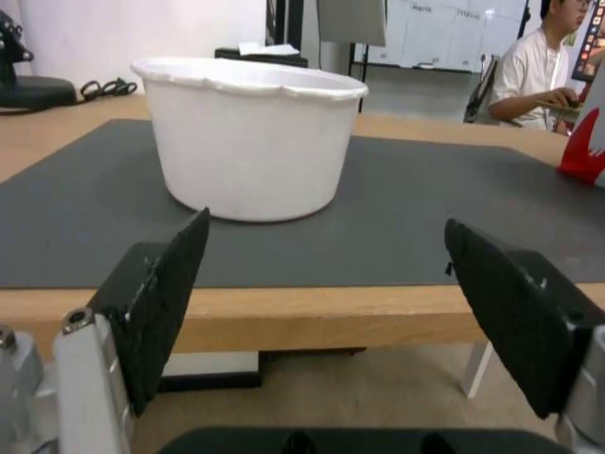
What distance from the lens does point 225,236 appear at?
0.27m

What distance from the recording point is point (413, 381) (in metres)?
1.21

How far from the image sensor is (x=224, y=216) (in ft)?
0.94

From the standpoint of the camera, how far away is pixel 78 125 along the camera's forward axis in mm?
486

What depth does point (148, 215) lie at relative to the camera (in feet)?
0.93

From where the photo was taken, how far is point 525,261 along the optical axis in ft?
0.29

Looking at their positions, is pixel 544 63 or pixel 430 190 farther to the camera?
pixel 544 63

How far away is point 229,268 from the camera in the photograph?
9.38 inches

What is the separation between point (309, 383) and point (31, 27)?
1.11m

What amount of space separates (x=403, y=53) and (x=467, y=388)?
228.5 centimetres

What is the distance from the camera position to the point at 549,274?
83 millimetres

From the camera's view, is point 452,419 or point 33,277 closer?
point 33,277

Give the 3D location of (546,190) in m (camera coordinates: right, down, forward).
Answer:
(0.374, -0.045, 0.466)

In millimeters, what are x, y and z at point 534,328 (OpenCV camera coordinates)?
(61, 20, 80)

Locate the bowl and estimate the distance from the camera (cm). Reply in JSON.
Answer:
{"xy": [248, 135], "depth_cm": 24.6}

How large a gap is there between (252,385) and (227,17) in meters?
0.89

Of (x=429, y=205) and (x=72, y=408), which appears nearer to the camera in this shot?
(x=72, y=408)

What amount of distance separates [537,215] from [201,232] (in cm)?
42.5
